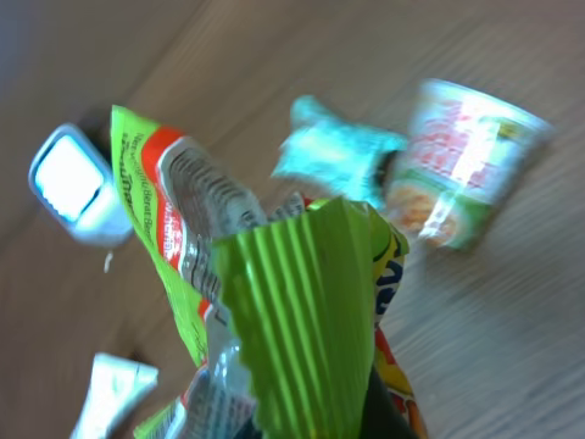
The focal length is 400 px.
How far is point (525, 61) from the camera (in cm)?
32.7
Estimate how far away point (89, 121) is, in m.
0.553
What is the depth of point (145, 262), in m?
0.516
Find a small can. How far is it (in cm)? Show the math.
Position in the image: (477, 135)
Endpoints: (429, 240), (490, 97)
Span in the image = sqrt((490 - 429)^2 + (240 - 97)^2) = 155 px
Real span: about 10.7 cm
Distance = focal length * real span / span in the image = 400 * 10.7 / 155 = 27.6 cm
